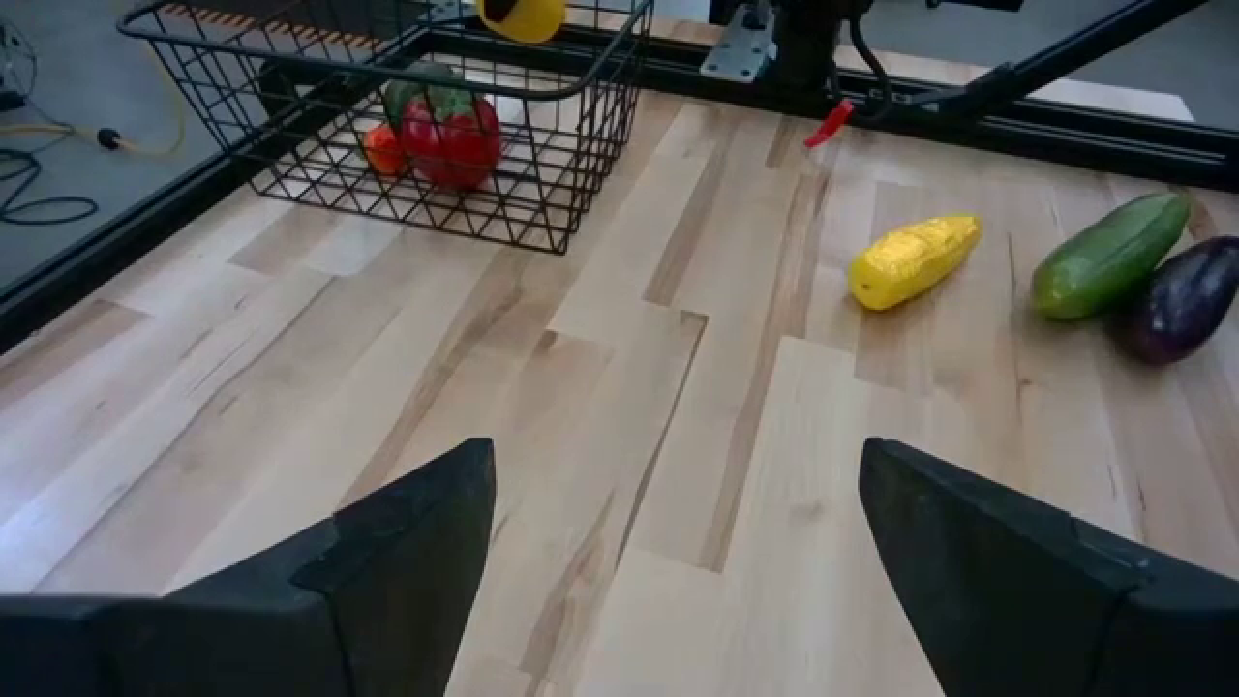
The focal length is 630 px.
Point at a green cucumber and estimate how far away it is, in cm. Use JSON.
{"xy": [1090, 273], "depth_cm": 36.4}
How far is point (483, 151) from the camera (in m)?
0.43
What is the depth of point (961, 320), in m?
0.38
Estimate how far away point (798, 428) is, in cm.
32.3
